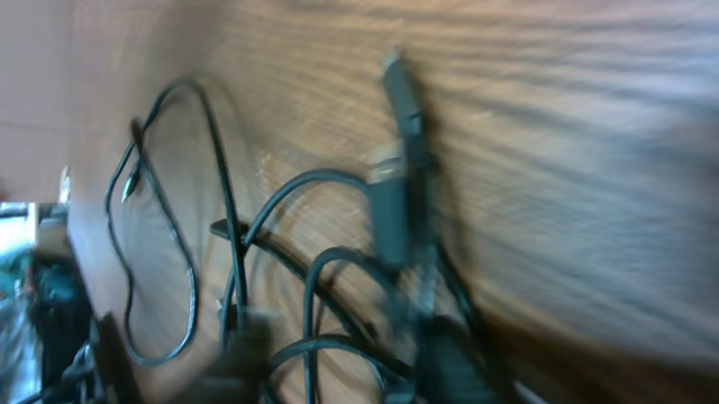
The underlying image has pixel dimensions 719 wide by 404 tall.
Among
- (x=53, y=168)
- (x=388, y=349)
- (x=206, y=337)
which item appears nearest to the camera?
(x=388, y=349)

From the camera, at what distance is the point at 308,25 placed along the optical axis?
15.8 centimetres

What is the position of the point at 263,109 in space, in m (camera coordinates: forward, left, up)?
(0.185, 0.047, 0.046)

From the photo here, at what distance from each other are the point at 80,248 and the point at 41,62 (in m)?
0.352

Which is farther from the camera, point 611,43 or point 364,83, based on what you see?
point 364,83

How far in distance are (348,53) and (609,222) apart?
10.4 centimetres

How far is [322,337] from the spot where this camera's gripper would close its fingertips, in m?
0.057

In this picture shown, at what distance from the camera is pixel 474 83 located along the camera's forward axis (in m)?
0.104

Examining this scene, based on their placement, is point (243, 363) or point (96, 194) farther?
point (96, 194)

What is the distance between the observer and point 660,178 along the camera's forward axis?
0.247 ft

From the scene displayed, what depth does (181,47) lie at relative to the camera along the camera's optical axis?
265 mm

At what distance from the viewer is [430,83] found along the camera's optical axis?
114 mm

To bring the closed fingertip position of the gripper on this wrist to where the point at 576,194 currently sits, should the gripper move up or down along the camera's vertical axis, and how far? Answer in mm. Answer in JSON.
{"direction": "up", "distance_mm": 36}

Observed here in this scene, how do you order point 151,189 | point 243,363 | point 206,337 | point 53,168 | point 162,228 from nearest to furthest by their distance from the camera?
point 243,363
point 206,337
point 162,228
point 151,189
point 53,168

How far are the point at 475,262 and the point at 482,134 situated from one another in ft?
0.120

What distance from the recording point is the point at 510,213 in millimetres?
97

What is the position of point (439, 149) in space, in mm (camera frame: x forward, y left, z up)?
(112, -26, 16)

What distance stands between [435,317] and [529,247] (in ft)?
0.115

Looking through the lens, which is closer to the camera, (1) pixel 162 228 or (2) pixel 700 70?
(2) pixel 700 70

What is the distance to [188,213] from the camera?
258mm

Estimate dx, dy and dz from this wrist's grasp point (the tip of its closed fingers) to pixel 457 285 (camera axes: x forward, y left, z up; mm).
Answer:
(13, -30, 10)

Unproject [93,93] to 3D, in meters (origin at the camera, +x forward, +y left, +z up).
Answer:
(0.506, 0.368, 0.150)

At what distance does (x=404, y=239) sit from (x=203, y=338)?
0.192 m

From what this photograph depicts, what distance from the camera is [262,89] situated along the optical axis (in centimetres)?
18.6

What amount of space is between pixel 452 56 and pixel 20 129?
863 mm

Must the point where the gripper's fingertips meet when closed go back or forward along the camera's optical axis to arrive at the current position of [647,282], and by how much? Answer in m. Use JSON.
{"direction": "back", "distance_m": 0.018}

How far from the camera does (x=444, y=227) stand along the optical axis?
0.112m
